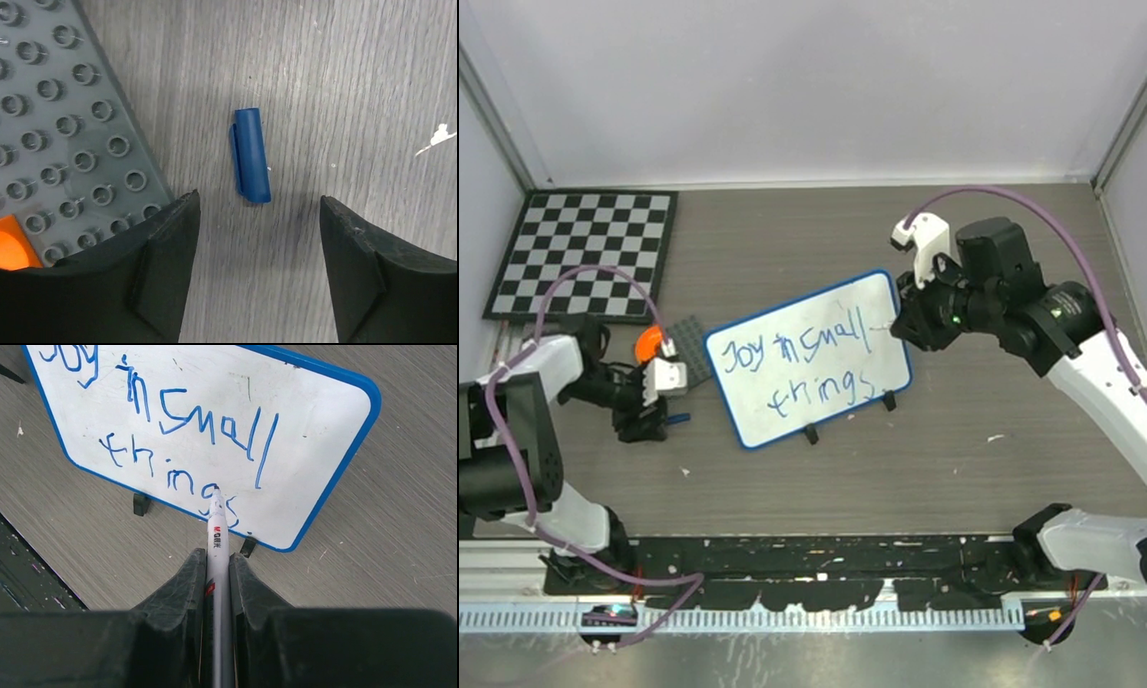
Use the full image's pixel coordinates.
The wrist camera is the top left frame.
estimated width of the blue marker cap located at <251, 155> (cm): 1.5
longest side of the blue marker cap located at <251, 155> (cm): 4.2
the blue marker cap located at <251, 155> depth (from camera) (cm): 14.5
